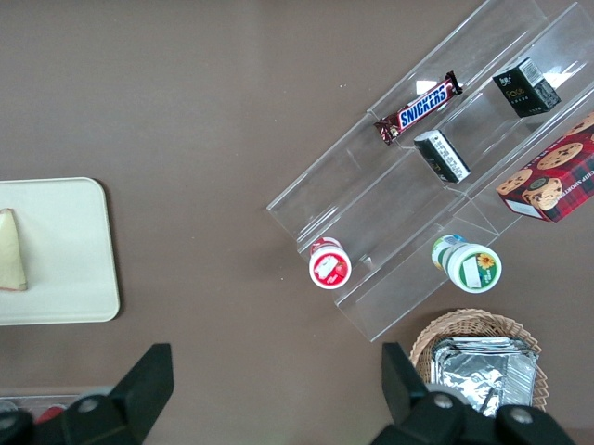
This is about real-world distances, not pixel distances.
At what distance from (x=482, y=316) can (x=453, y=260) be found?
300 mm

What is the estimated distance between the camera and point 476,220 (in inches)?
21.45

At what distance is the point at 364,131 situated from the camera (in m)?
0.602

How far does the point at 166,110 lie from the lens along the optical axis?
603 mm

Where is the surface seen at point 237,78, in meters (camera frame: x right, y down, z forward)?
(-0.105, -0.228, 0.593)

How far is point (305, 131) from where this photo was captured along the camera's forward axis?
1.988ft

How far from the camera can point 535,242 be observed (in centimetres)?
63.3

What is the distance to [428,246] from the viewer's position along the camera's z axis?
56.5 cm

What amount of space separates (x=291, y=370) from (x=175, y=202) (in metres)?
0.366

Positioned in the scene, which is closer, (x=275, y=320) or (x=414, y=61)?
(x=414, y=61)

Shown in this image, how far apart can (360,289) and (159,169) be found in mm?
397

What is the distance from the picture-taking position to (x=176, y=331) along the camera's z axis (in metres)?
0.667

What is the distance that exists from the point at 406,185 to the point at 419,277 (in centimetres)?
15.6

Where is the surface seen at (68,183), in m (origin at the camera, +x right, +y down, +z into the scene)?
(-0.395, -0.062, 0.625)

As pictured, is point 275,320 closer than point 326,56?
No

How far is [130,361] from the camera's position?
0.684 meters

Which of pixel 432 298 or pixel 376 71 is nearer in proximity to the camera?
pixel 376 71

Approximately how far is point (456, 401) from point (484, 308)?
63.1 centimetres

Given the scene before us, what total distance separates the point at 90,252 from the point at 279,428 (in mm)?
470

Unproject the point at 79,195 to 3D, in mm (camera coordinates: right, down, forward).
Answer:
(-378, -42, 628)

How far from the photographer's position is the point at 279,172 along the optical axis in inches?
24.32
